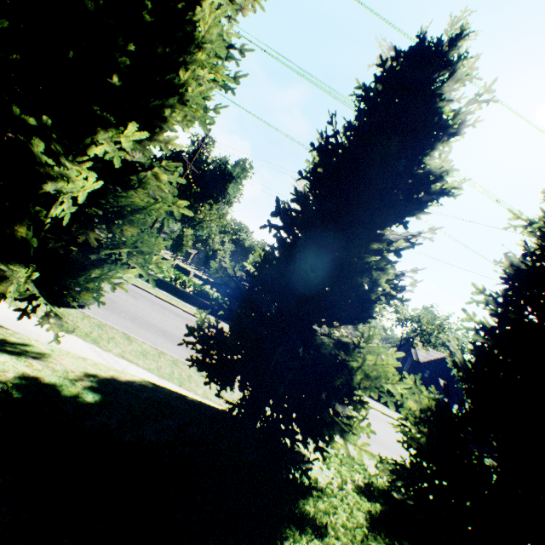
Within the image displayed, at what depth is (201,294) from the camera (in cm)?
2233

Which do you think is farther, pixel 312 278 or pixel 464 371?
pixel 464 371

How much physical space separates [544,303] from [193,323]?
49.8ft

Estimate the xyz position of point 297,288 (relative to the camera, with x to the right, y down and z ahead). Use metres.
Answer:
(0.44, 0.27, 4.75)

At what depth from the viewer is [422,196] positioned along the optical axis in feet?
15.8

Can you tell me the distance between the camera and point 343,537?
3387 mm

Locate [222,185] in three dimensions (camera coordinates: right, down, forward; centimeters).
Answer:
(-1425, -2496, 7794)

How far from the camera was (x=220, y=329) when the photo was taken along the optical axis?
5.42 m

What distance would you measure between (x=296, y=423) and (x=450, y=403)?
59.8 m

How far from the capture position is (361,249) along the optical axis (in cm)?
388

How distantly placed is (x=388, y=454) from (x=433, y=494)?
24.3ft

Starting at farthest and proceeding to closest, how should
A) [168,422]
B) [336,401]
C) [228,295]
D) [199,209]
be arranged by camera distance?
[199,209] → [228,295] → [336,401] → [168,422]

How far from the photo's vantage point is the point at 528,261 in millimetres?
6625

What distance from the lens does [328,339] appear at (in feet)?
17.6

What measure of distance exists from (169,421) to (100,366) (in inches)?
71.4

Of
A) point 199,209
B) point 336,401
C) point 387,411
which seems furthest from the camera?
point 199,209

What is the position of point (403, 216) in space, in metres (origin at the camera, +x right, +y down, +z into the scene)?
(2.45, -1.05, 5.11)

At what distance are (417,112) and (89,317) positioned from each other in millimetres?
10630

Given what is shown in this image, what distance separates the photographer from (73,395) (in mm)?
3842

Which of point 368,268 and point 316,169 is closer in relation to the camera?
point 368,268

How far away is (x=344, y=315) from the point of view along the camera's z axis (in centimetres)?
503

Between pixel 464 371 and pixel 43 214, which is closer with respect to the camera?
pixel 43 214

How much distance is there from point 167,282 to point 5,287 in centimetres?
1853
